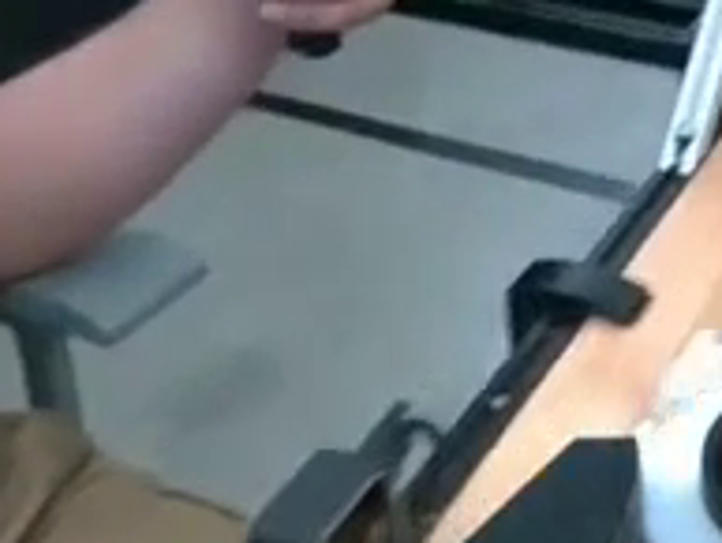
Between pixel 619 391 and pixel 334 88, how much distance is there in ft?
6.649

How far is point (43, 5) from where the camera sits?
2451 millimetres

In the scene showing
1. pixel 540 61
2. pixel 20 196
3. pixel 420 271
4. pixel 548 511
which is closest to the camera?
pixel 548 511

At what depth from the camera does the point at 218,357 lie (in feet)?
5.970

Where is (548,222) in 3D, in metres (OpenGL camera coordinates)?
(0.309, 0.080, -1.999)

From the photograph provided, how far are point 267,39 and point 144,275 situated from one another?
0.624ft

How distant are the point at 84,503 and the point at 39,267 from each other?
162 millimetres

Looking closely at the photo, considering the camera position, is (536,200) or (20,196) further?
(536,200)

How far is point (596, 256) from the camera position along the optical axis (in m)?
0.575

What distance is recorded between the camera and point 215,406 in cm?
173.7

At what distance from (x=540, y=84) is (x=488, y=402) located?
1.964m

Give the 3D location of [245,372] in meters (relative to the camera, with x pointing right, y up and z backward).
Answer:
(-0.150, -0.141, -1.789)

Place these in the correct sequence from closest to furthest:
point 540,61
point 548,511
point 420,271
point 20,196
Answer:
point 548,511, point 20,196, point 420,271, point 540,61

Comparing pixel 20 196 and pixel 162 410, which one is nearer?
pixel 20 196

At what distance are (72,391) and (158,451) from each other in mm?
785

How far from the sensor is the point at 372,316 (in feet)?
6.093

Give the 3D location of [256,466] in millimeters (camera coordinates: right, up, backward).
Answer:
(-123, -248, -1630)

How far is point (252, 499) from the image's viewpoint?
1.580 meters

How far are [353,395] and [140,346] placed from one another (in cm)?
33.5

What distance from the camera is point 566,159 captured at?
85.04 inches

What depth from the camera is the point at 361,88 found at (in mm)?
2467

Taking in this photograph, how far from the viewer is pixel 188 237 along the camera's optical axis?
2.084 m
